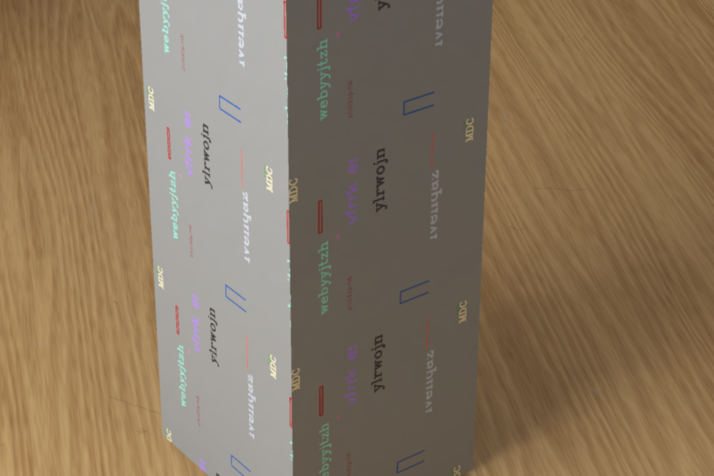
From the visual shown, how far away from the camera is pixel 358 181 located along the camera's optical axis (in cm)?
54.8

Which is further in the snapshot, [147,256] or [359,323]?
[147,256]

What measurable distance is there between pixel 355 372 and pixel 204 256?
0.056 metres

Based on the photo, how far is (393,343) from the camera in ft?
1.916

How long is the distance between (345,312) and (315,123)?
64 mm

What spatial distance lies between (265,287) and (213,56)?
67 millimetres

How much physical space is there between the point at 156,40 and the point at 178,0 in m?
0.021

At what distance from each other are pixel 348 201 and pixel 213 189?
4.3 centimetres

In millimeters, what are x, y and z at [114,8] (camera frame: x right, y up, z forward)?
(-116, 109, 946)

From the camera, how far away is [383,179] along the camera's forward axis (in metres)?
0.553

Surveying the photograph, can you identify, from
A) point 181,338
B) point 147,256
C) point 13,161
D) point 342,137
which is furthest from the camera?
point 13,161

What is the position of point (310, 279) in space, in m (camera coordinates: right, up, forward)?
(-0.013, -0.011, 0.552)

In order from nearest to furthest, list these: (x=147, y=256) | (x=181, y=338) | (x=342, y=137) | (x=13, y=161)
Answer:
(x=342, y=137), (x=181, y=338), (x=147, y=256), (x=13, y=161)

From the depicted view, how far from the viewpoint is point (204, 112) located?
558 mm

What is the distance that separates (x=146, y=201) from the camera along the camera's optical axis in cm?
78.3

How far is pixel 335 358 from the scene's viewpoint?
57.2 cm

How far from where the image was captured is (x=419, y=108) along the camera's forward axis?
0.550 m

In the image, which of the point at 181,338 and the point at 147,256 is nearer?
the point at 181,338

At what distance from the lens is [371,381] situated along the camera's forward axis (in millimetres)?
585

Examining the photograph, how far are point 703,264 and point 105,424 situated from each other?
9.29 inches

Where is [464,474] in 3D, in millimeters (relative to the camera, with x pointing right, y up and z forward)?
(34, -75, 631)

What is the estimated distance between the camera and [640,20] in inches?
36.90
